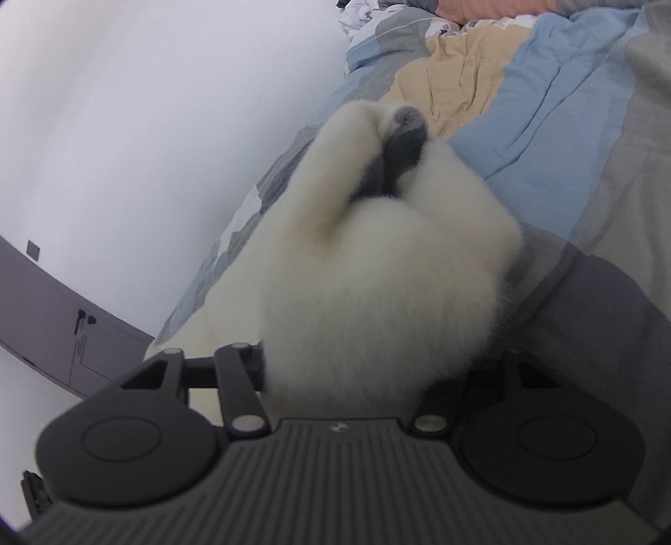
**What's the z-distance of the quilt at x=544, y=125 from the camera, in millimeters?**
147 mm

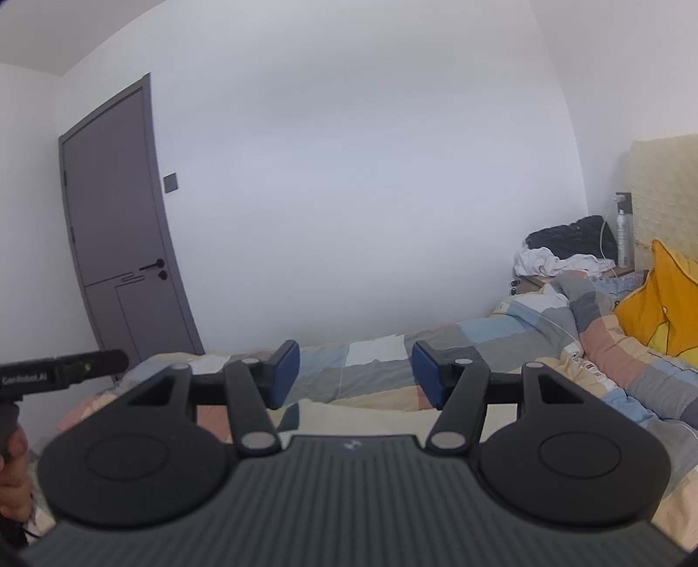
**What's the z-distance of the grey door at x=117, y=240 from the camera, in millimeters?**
1527 mm

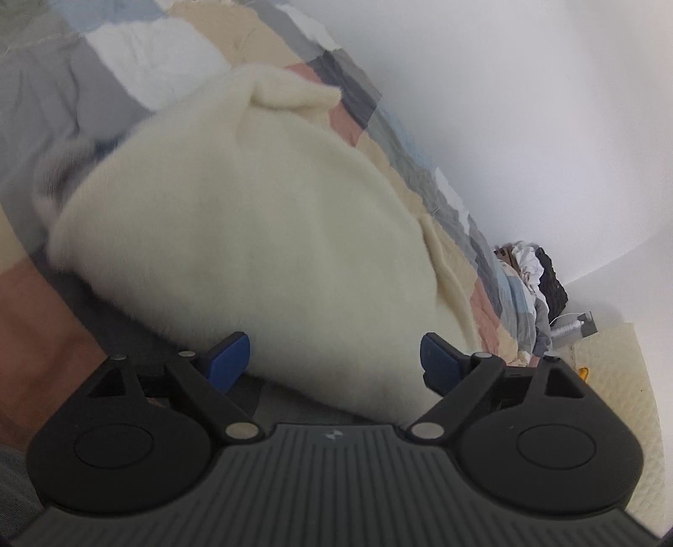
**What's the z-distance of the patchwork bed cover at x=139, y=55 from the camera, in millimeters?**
217 mm

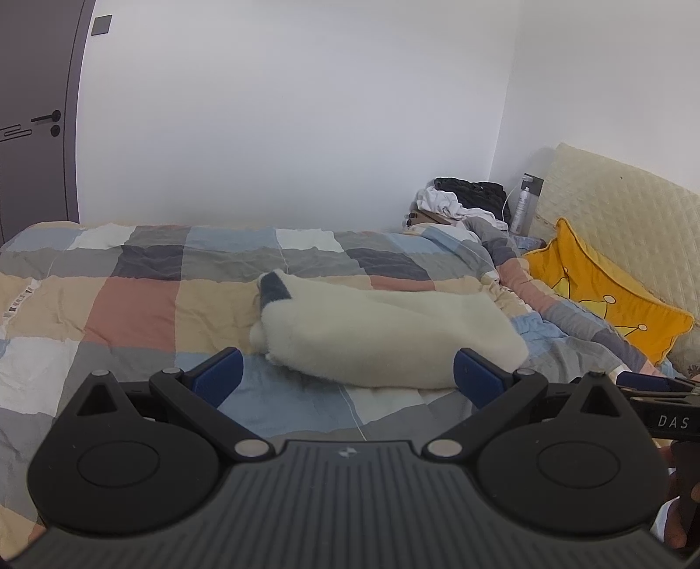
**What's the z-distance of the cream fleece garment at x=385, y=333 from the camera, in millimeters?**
482 mm

